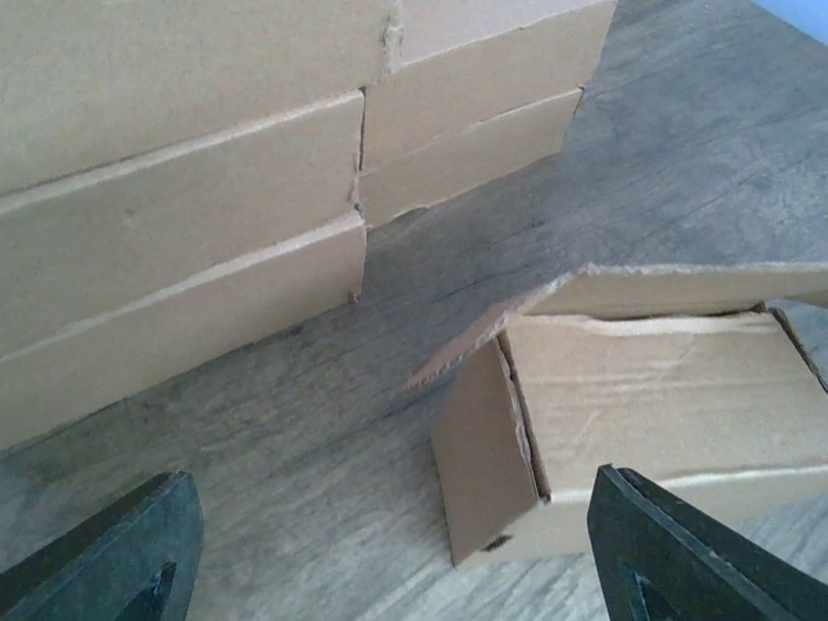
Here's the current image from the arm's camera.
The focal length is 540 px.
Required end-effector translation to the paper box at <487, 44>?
Right 1.8 inches, up 3.1 inches and forward 8.8 inches.
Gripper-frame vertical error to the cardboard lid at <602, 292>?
Up 0.6 inches.
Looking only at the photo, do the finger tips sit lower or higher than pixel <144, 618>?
Higher.
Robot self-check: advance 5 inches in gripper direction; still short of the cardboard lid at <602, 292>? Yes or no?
No.
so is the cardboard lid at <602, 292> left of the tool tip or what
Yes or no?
No.
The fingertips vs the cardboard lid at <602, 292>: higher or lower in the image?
Lower.
